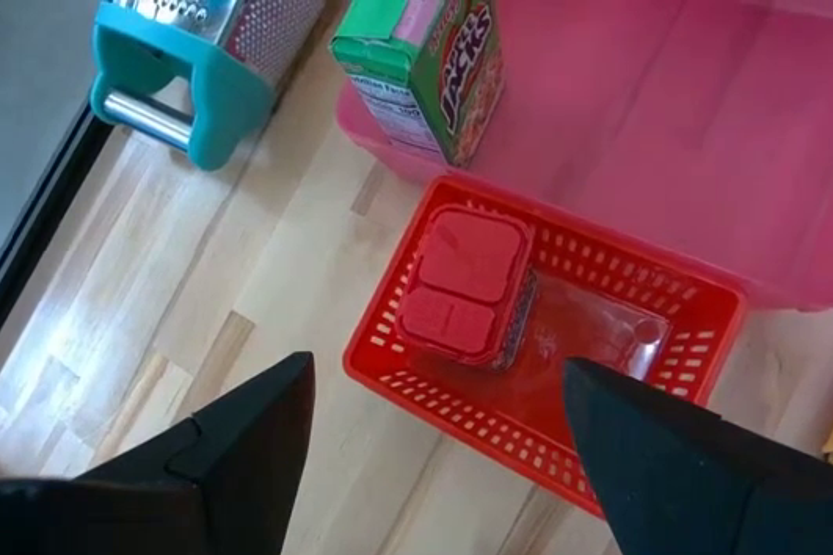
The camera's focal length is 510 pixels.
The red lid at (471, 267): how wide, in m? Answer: 0.046 meters.
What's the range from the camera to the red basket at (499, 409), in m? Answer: 0.280 meters.
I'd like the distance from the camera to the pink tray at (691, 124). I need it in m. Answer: 0.284 meters.
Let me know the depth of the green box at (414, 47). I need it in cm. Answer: 20.7 centimeters.
